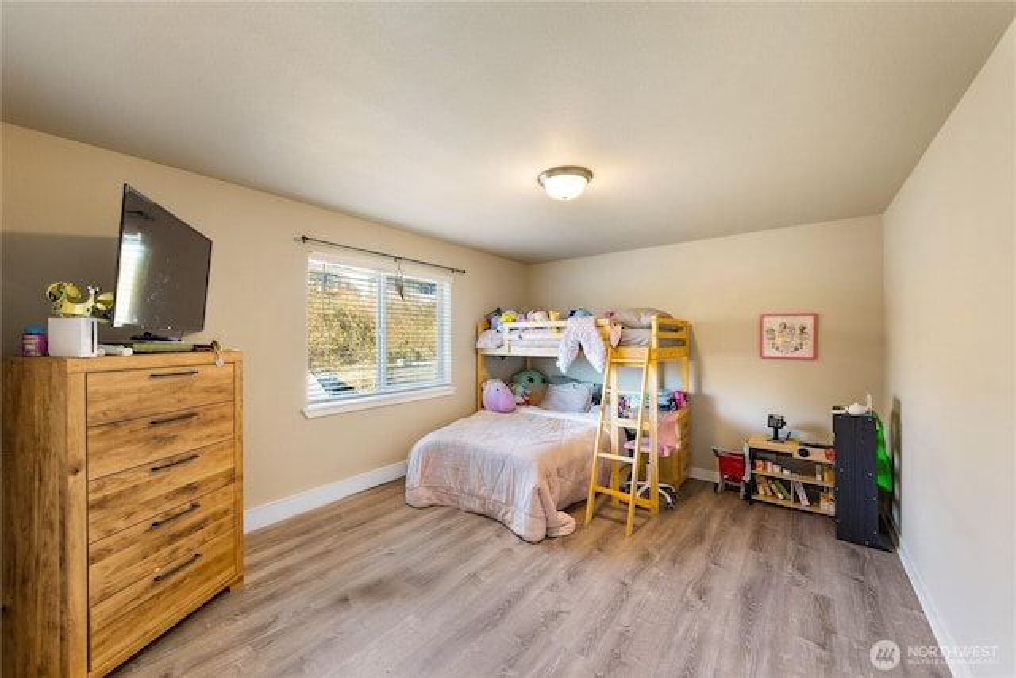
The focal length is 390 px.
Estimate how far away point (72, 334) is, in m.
1.504
